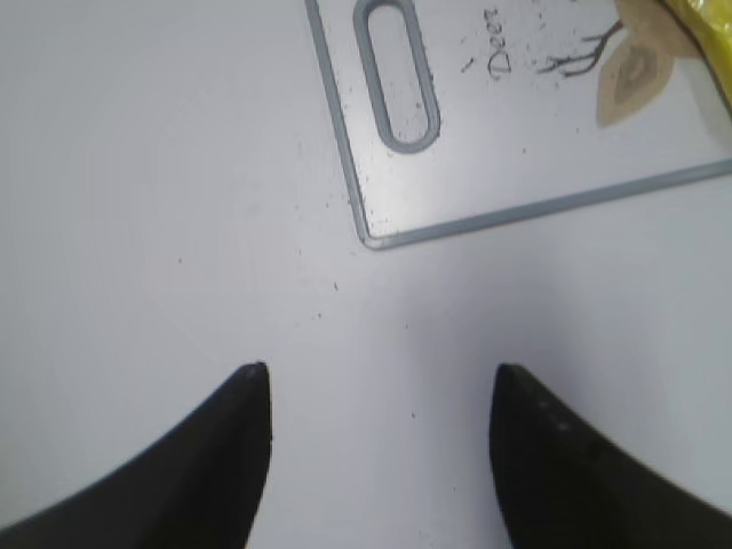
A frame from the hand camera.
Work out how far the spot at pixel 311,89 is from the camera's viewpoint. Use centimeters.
37.3 cm

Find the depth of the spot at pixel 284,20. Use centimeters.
37.6 cm

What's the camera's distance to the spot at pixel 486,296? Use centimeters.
36.0 cm

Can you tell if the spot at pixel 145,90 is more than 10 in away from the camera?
yep

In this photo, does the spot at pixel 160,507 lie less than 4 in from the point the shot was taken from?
yep

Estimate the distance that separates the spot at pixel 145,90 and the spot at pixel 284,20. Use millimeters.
106 mm

